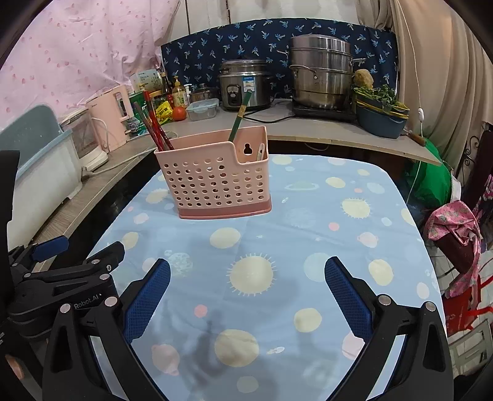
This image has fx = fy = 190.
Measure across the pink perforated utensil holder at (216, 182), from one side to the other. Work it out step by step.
Real size ~ 15.7 cm
Edge pixels: (209, 132), (219, 218)
Size in pixels = sqrt((219 - 209)**2 + (218 - 132)**2) = 87 px
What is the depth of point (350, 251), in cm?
26.1
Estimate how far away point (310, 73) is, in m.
0.557
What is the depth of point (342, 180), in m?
0.403
